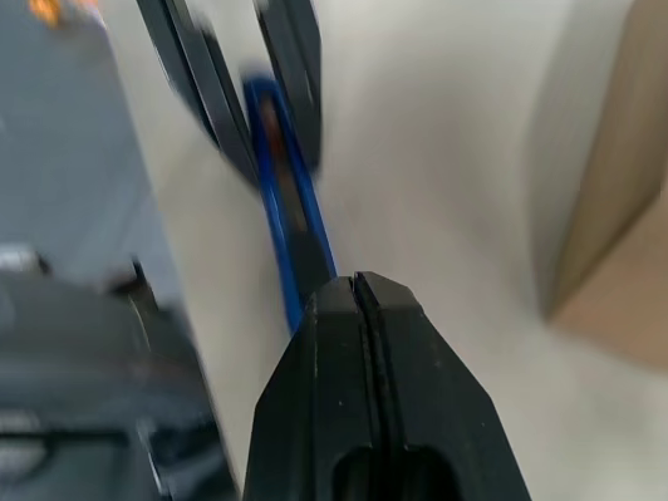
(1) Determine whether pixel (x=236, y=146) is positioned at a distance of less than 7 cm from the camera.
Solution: nope
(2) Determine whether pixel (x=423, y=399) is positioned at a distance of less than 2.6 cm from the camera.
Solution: nope
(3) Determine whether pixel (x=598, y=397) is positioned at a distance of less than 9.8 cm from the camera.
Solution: nope
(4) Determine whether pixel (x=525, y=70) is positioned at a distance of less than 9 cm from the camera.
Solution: nope
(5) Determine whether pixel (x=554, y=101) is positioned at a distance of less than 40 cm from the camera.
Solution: yep
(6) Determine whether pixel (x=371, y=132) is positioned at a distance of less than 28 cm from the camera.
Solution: yep
